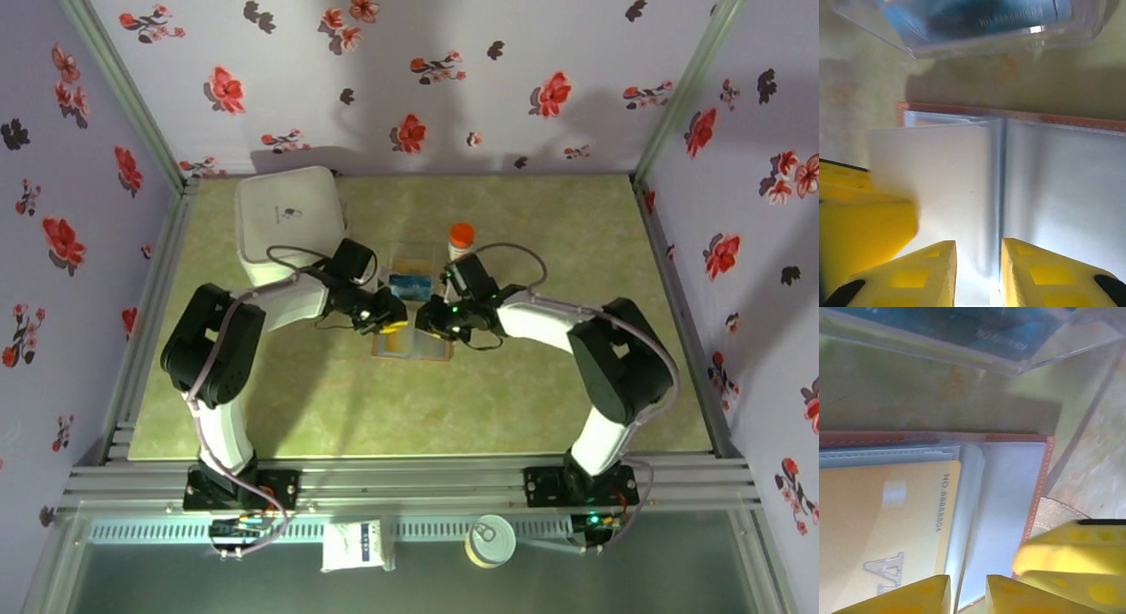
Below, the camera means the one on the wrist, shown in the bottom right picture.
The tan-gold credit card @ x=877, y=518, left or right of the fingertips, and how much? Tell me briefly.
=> My estimate is 3.0 cm left.
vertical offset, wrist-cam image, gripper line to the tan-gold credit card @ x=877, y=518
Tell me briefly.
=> Go 1.5 cm up.
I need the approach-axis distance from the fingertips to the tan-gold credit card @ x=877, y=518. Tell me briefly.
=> 0.8 cm from the fingertips.
